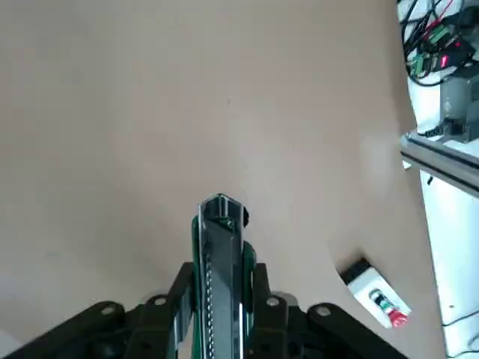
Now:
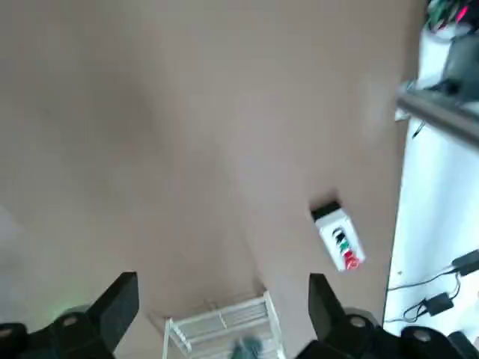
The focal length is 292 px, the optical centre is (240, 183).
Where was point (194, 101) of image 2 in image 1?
[196, 207]
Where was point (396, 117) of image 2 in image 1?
[405, 166]
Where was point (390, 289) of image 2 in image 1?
[446, 324]
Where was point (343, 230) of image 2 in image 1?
[379, 292]
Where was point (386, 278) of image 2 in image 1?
[438, 316]
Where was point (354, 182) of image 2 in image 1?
[377, 235]
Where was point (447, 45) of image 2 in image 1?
[437, 85]
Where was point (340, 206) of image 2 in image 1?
[370, 264]
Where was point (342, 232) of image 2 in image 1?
[379, 295]
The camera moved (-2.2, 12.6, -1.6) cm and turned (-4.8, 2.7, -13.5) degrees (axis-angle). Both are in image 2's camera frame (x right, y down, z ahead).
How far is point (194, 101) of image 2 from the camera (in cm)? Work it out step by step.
In image 1: (196, 207)
Lens distortion: small
Corrected for the turn = (196, 207) rotated by (4.8, -2.7, 13.5) degrees = (180, 170)
Disparity in y = 170 - 101 = 69 px
Pixels from centre = 170 - 183 = -13 px
Depth = (focal length · move down - pixels from centre · move ahead) / disparity = (292 · 12.6 - (-13) · (-1.6)) / 69 = (3679.2 - 20.8) / 69 = 3658.4 / 69 = 53.0 cm
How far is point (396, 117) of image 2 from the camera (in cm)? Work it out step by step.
In image 1: (405, 166)
Lens distortion: small
Corrected for the turn = (405, 166) rotated by (4.8, -2.7, 13.5) degrees = (390, 179)
Disparity in y = 179 - 117 = 62 px
Pixels from centre = 179 - 183 = -4 px
Depth = (focal length · move down - pixels from centre · move ahead) / disparity = (292 · 12.6 - (-4) · (-1.6)) / 62 = (3679.2 - 6.4) / 62 = 3672.8 / 62 = 59.2 cm
